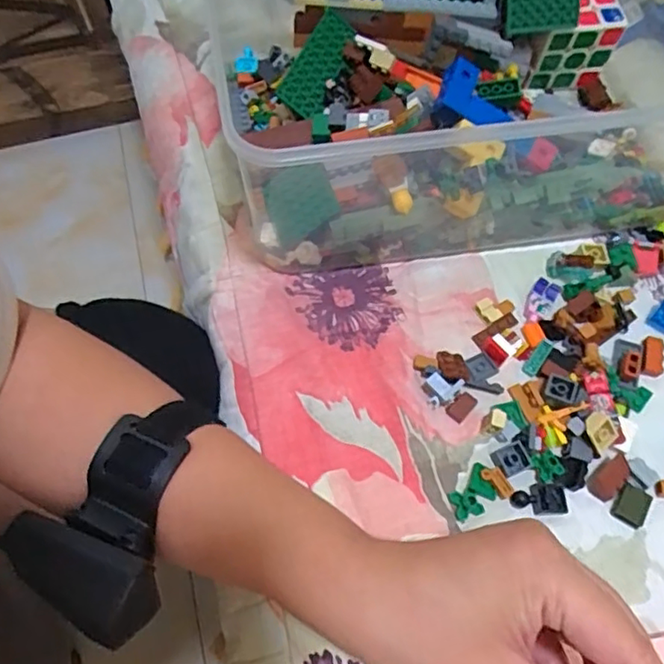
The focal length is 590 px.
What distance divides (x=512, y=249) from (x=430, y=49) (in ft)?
0.514

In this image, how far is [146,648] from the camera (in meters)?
0.712

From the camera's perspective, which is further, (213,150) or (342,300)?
(213,150)

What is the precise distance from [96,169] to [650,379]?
1.008 meters

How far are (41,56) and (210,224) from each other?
2.438ft

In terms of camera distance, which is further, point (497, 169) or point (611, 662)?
point (497, 169)

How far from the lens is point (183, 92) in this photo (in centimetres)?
47.2

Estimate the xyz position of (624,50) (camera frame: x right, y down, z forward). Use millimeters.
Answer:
(232, -224, 485)

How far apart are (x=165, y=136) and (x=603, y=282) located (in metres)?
0.340

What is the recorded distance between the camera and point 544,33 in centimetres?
42.5

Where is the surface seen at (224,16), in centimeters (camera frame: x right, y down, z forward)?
(-9.1, -26.7, 50.5)

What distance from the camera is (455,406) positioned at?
34.9cm

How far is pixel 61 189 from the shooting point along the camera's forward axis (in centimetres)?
104.5

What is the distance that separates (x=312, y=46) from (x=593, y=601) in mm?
389

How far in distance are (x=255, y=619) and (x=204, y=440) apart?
114 millimetres

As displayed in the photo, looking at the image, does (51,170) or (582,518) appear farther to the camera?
(51,170)

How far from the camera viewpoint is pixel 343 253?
1.288 ft

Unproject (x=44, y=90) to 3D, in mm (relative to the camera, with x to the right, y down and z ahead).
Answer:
(-487, -408, 996)

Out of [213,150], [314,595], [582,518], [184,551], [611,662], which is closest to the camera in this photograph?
[611,662]

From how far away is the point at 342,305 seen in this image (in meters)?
0.385

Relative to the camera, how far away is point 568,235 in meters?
0.413

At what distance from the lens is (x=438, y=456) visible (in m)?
0.338

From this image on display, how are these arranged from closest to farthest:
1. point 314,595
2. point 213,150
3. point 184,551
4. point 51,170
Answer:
point 314,595
point 184,551
point 213,150
point 51,170
